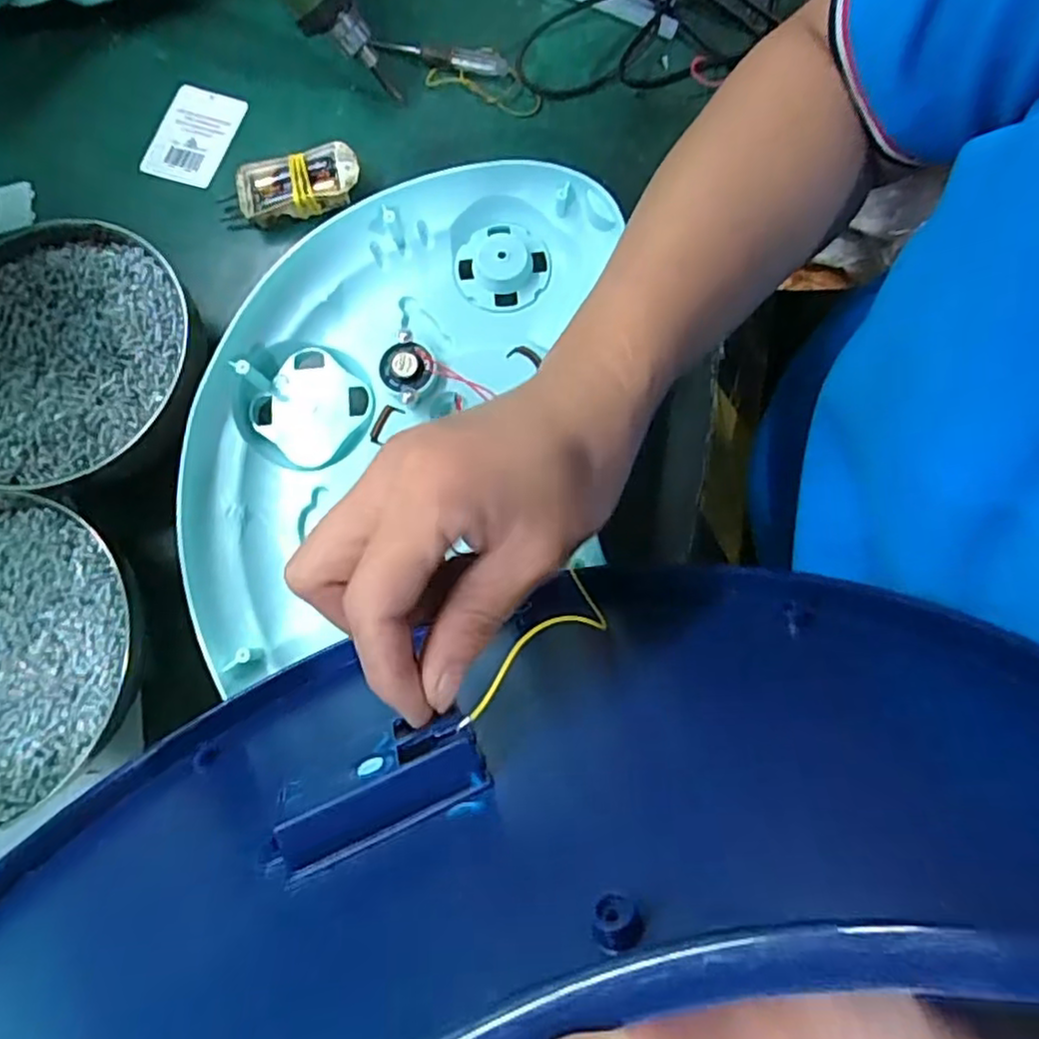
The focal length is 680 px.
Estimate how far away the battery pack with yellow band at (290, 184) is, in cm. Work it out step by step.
Opposite edges: (236, 203), (360, 170)
Physical size: about 8.1 cm
Size in the image = sqrt((360 - 236)^2 + (203 - 170)^2) = 128 px
Distance = focal length * physical size / size in the image = 680 * 8.1 / 128 = 43.0 cm
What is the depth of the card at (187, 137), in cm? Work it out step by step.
Opposite edges: (215, 92), (171, 182)
Physical size: about 6.6 cm
Size in the image = sqrt((215 - 171)^2 + (182 - 92)^2) = 100 px
Distance = focal length * physical size / size in the image = 680 * 6.6 / 100 = 44.9 cm
